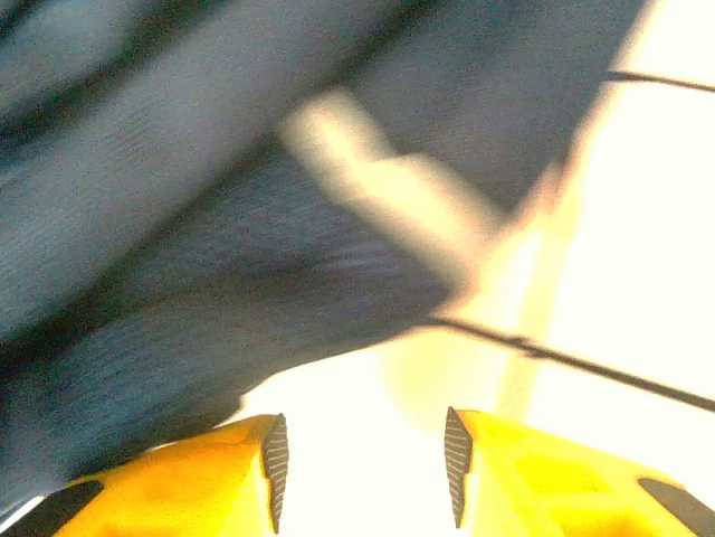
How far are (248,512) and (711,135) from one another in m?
0.172

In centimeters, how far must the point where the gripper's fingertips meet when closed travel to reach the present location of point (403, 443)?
4.9

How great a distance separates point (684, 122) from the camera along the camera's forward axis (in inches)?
5.67

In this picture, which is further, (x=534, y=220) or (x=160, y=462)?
(x=534, y=220)

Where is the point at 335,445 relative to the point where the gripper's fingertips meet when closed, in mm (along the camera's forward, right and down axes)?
(47, -9, 20)

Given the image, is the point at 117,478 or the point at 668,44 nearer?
the point at 117,478

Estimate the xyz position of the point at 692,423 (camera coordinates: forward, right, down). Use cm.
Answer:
(12.7, 9.7, 4.4)

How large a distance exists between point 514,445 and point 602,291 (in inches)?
3.39

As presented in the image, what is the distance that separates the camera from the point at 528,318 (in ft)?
0.457

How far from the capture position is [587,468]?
0.065 meters

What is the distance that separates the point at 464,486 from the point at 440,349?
6.5 centimetres

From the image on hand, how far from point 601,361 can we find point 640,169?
0.064m

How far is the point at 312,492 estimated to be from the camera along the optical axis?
13.8cm

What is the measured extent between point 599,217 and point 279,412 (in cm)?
12.2

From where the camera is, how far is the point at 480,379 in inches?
5.41

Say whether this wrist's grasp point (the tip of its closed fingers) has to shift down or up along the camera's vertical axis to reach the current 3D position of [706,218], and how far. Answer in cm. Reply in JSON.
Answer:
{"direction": "up", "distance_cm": 5.2}

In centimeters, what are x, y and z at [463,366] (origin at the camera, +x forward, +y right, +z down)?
(13.9, 3.3, 2.9)

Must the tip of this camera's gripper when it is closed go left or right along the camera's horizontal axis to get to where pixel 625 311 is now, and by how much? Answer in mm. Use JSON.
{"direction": "right", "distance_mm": 81}

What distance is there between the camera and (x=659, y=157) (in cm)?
14.3

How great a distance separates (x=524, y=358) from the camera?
0.137m

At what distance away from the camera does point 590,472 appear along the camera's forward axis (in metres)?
0.064

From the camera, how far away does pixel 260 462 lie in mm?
73

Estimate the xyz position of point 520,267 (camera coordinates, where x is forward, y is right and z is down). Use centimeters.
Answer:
(14.3, 5.3, -0.2)

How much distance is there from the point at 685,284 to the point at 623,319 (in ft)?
0.071

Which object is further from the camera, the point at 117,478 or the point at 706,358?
the point at 706,358
